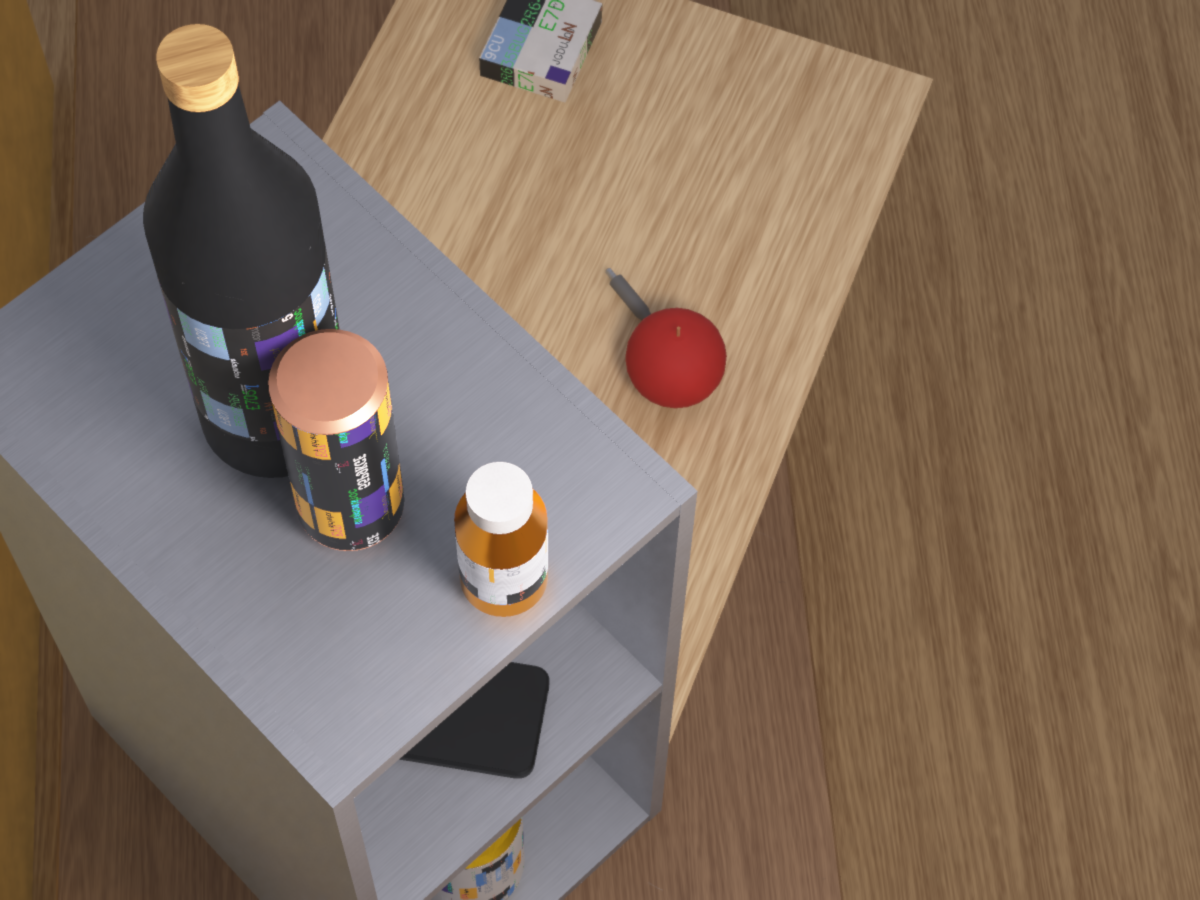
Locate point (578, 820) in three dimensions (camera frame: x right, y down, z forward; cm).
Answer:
(-1.4, 25.0, 163.9)

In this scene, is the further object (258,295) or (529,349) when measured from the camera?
(529,349)

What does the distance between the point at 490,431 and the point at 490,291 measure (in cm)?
62.7

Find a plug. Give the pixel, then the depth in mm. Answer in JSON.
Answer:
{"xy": [628, 295], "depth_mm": 1823}

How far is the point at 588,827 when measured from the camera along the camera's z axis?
1.637 m

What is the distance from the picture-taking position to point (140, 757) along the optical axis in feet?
5.304

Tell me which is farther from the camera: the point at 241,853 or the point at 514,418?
the point at 241,853

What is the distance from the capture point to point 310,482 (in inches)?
44.19

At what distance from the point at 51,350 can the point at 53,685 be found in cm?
118.4

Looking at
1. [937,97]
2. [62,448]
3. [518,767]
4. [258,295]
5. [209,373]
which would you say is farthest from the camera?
[937,97]

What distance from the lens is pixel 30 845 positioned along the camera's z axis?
227.3cm

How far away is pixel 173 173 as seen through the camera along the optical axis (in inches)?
39.99

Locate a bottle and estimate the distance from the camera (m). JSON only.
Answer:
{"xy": [501, 541], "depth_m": 1.108}

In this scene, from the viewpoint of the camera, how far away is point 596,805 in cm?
164.4

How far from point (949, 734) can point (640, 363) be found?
755mm

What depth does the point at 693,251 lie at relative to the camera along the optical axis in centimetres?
185.4

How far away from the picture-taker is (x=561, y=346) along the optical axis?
1.815 metres

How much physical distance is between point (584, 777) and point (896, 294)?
1.045 meters

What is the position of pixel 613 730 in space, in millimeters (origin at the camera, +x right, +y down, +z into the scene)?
(8, 163, 1413)
